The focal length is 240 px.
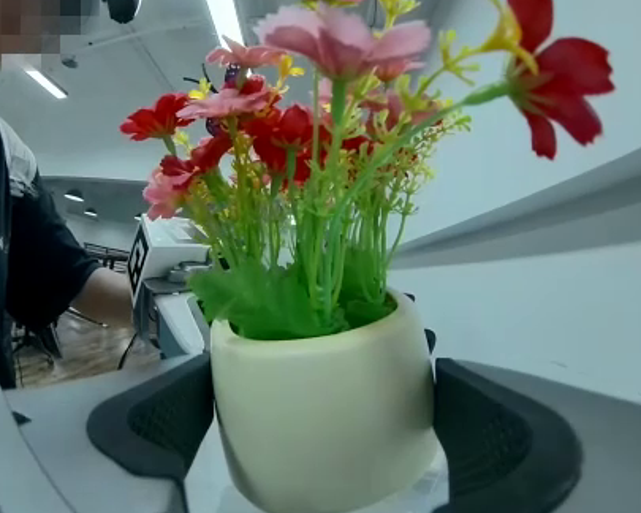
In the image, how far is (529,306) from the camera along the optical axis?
67.2cm

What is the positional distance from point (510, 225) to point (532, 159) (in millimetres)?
337

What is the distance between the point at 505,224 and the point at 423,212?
571 millimetres

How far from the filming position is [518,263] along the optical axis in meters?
0.755

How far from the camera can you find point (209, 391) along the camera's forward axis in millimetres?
82

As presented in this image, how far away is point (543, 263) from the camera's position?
0.633 m

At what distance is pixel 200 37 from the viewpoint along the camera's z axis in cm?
176.8

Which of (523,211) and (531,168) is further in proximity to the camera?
(523,211)

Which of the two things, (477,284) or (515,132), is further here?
(477,284)

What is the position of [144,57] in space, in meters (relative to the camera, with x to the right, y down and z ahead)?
(-2.095, -2.321, 1.905)

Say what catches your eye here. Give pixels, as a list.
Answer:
- flowers [329, 117]

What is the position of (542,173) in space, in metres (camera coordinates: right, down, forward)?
(0.647, -0.237, 0.520)

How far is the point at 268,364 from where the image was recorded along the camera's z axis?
6.3 centimetres

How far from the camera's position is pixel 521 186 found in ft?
1.995

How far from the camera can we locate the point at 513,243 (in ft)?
2.593

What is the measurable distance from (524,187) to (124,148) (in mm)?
4506

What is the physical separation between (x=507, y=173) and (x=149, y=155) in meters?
4.058

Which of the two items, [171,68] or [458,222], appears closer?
[458,222]
